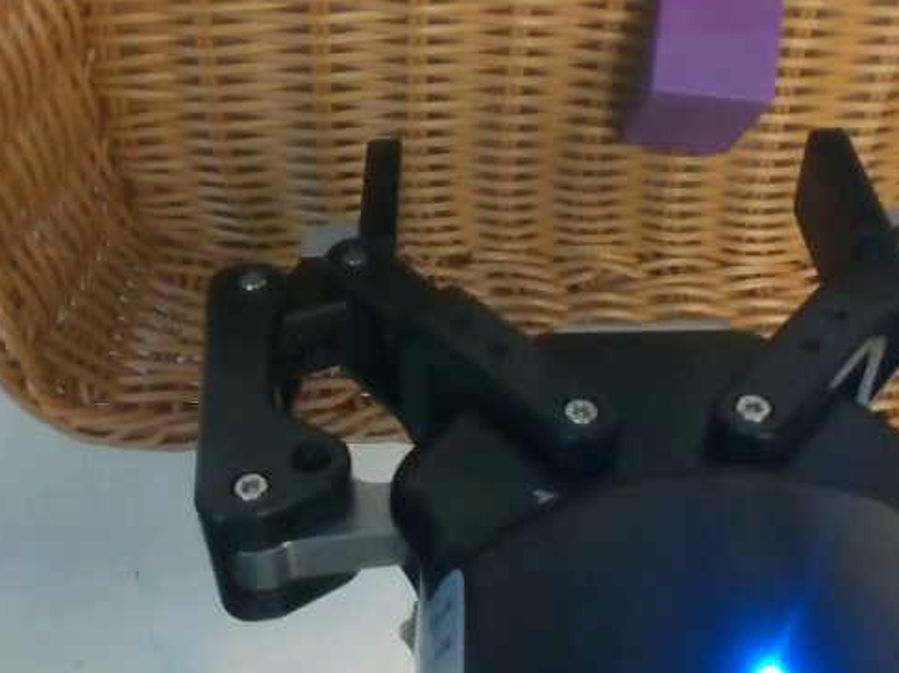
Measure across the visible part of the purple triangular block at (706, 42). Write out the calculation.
True size: about 3.3 cm
Opposite edges: (648, 30), (777, 57)
Size in the image = sqrt((777 - 648)^2 + (57 - 30)^2) = 132 px
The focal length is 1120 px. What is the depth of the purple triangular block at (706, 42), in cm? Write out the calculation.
Depth = focal length * true size / size in the image = 1120 * 3.3 / 132 = 28.0 cm
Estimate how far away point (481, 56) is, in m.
0.301
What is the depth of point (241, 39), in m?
0.295
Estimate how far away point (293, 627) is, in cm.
46.4
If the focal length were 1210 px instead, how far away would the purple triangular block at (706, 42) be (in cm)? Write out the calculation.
Depth = focal length * true size / size in the image = 1210 * 3.3 / 132 = 30.2 cm
